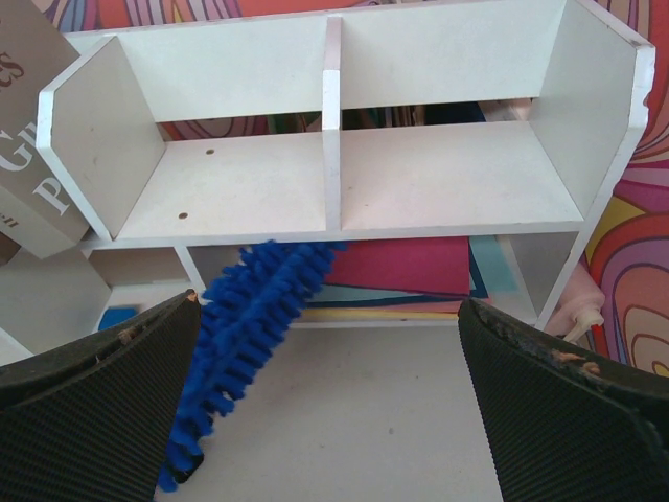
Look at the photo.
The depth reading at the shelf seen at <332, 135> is 10.2 in.
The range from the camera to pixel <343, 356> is 20.6 in.
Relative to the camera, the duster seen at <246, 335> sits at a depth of 12.0 in.
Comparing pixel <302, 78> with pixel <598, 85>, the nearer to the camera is pixel <598, 85>.
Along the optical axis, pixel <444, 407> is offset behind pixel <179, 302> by 13.3 in.
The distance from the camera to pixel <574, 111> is 12.4 in.
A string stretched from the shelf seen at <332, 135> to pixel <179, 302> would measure 6.5 in.
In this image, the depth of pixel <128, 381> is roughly 3.8 in.
